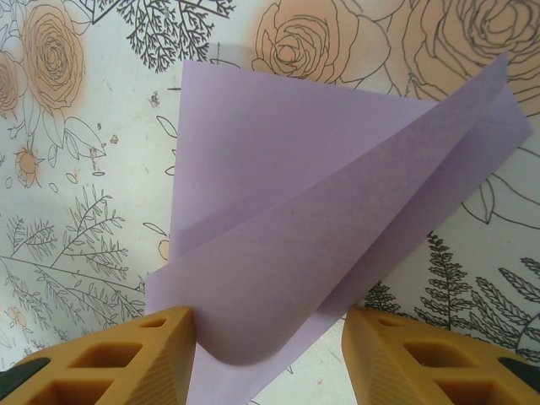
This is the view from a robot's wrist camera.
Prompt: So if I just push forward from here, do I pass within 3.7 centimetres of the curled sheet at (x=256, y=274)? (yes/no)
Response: Yes.

